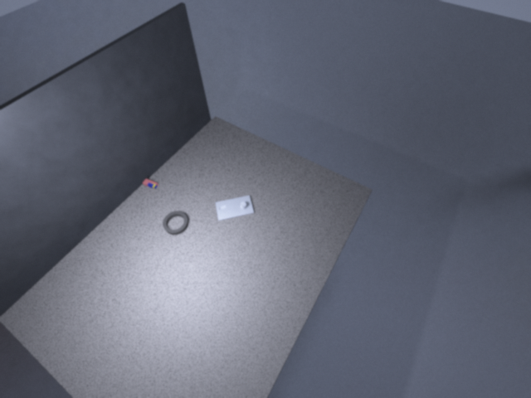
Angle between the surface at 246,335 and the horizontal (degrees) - 0 deg
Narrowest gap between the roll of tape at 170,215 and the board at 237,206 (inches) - 5.1 inches
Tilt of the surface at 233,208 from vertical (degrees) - 90 deg
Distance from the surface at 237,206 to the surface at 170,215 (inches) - 11.7 inches
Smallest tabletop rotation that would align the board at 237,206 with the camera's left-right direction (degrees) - 14 deg
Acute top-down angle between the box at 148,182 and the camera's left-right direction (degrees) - 23 deg
